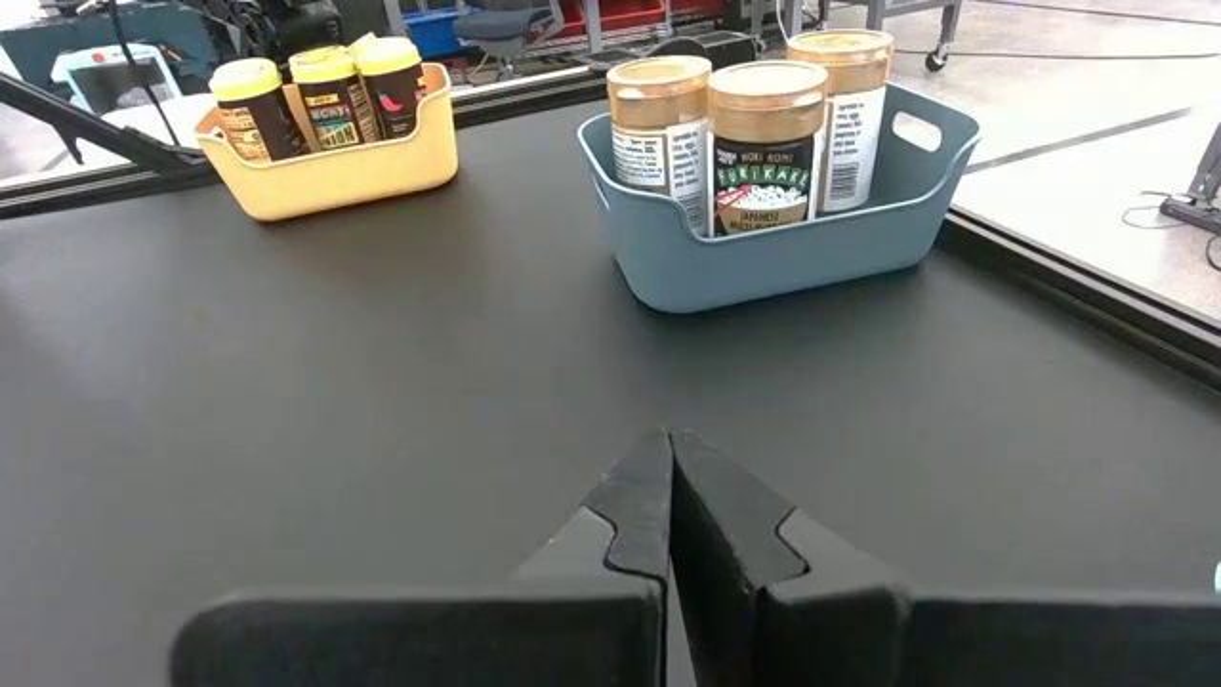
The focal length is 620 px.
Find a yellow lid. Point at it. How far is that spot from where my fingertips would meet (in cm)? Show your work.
Where the fingertips would meet: pixel (674, 450), depth: about 10.9 cm
Yellow lid: pixel (243, 79), depth: about 46.3 cm
Ahead = object depth - fingertip depth = 46.3 - 10.9 = 35.4 cm
Right of the fingertips: about -29.2 cm
Down from the fingertips: about -22.0 cm
Total distance = sqrt(ahead^2 + right^2 + down^2) = sqrt(35.4^2 + (-29.2)^2 + (-22.0)^2) = 50.9 cm
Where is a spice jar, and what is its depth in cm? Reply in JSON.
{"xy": [765, 94], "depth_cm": 28.5}
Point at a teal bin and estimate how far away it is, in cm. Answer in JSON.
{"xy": [689, 273], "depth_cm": 31.9}
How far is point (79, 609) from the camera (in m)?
0.228
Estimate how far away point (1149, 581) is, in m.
0.196
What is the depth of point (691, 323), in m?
0.338
